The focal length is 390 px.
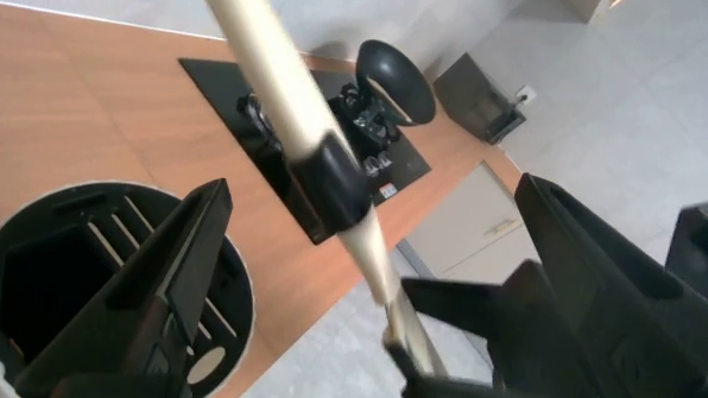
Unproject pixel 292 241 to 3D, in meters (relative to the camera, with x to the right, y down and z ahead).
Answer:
(-0.102, 0.071, 0.641)

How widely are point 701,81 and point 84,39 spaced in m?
2.055

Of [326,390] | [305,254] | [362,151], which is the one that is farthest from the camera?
[326,390]

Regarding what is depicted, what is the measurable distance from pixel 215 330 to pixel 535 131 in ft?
6.386

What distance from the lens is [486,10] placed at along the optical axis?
163.5cm

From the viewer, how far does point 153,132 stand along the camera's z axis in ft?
1.858

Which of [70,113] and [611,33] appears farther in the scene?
[611,33]

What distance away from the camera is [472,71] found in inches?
67.09

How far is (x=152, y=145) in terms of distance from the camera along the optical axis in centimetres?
55.0

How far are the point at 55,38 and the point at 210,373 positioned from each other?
55.7 centimetres

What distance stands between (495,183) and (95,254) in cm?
175.3

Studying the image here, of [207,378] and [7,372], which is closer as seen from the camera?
[7,372]

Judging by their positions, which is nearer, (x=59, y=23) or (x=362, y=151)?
(x=59, y=23)

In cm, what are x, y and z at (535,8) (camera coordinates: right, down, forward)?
(82.8, -87.0, 179.6)

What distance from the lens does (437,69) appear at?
1.908m

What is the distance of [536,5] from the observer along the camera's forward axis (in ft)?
5.877

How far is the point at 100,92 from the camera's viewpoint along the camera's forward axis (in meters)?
0.534

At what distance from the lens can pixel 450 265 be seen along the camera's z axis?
2012mm

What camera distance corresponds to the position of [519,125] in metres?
1.800

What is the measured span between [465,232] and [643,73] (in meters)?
1.001

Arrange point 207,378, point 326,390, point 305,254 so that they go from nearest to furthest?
point 207,378
point 305,254
point 326,390

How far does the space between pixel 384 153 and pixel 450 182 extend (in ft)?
1.227

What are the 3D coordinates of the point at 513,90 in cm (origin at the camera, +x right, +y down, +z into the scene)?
(76.9, -52.1, 188.9)
